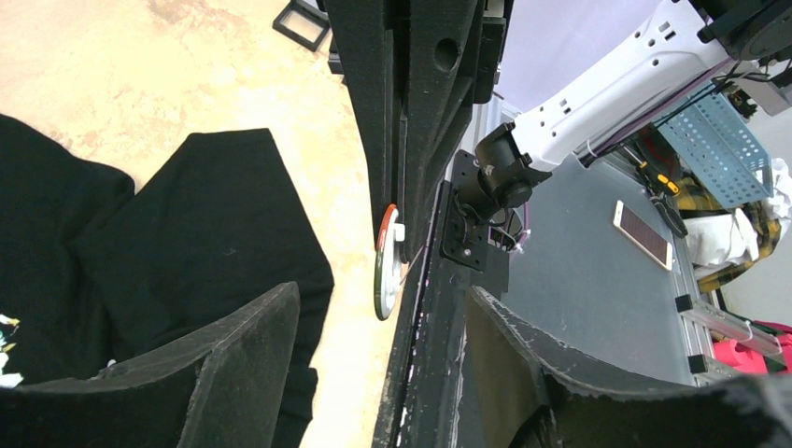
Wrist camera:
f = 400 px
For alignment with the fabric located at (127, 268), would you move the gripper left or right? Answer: Left.
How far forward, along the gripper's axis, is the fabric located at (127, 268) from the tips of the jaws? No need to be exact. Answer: ~13 cm.
